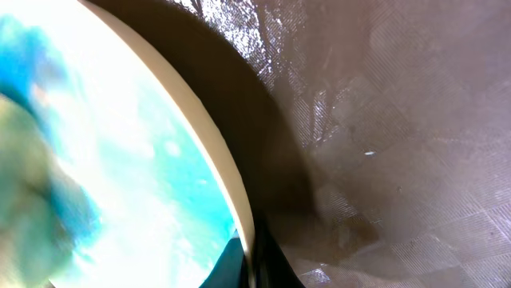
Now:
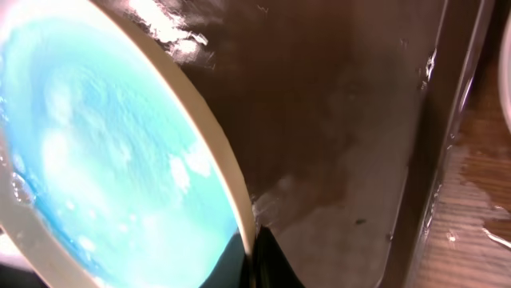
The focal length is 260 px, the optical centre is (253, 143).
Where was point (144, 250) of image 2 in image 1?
out of view
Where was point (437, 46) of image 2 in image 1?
out of view
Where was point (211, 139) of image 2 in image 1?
moved
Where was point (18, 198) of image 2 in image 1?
out of view
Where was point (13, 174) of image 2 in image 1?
out of view
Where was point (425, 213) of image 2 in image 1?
out of view
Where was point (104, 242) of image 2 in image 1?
out of view
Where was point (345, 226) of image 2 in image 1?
out of view
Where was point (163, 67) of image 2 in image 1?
moved
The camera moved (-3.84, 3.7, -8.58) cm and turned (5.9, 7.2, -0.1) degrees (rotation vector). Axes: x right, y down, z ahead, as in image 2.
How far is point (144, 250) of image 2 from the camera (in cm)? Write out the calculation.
Match in image 1: out of view, so can't triangulate
Estimated depth ≈ 14.0 cm
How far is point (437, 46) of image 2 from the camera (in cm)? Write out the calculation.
Match in image 1: out of view, so can't triangulate
Estimated depth ≈ 13.6 cm
